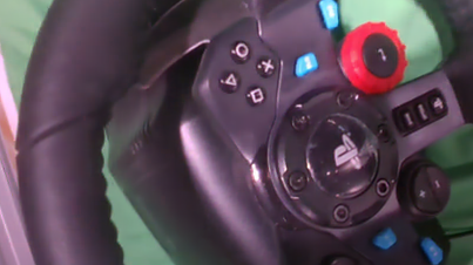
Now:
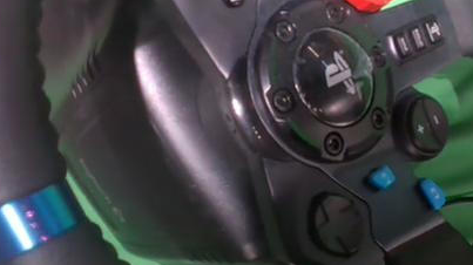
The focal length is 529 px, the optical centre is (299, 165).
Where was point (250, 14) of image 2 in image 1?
[270, 110]
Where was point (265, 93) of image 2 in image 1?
[282, 175]
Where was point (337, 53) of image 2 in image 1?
[345, 135]
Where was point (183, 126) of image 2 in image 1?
[220, 187]
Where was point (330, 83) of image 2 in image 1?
[338, 162]
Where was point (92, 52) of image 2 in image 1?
[146, 123]
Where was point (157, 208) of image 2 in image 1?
[201, 246]
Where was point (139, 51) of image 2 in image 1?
[183, 127]
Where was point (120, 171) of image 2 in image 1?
[170, 215]
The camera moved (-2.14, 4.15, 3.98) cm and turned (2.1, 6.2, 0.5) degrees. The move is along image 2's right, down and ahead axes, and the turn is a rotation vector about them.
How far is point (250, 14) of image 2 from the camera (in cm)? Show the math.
In image 1: (270, 110)
Lens distortion: small
With the camera's turn undone = (270, 110) rotated by (-2.1, -6.2, -0.5) degrees = (212, 130)
Shift in y = 130 − 14 = 116 px
Pixels from centre = 130 − 165 = -35 px
Depth = (focal length × move down − pixels from centre × move ahead) / shift = (529 × 4.15 − (-35) × 3.98) / 116 = (2195.35 − (-139.3)) / 116 = 2334.65 / 116 = 20.1 cm
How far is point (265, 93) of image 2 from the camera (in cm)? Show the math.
In image 1: (282, 175)
Lens distortion: small
With the camera's turn undone = (282, 175) rotated by (-2.1, -6.2, -0.5) degrees = (224, 195)
Shift in y = 195 − 93 = 102 px
Pixels from centre = 195 − 165 = 30 px
Depth = (focal length × move down − pixels from centre × move ahead) / shift = (529 × 4.15 − 30 × 3.98) / 102 = (2195.35 − 119.4) / 102 = 2075.95 / 102 = 20.4 cm
